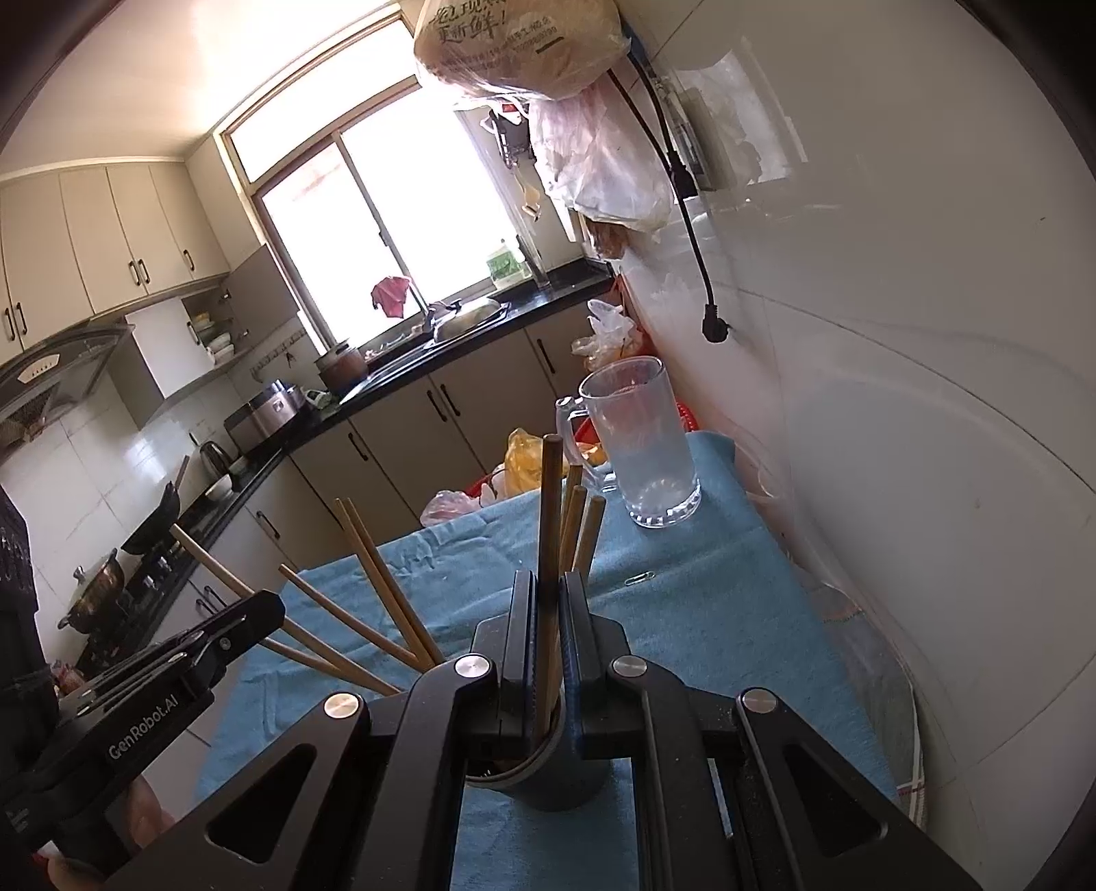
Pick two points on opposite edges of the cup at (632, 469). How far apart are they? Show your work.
Physical size ≈ 16.6 cm
Edge pixels: (603, 367), (649, 527)
Size in pixels = sqrt((649 - 603)^2 + (527 - 367)^2) = 166 px
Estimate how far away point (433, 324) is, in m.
1.631
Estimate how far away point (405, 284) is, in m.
1.620
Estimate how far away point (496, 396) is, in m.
1.450
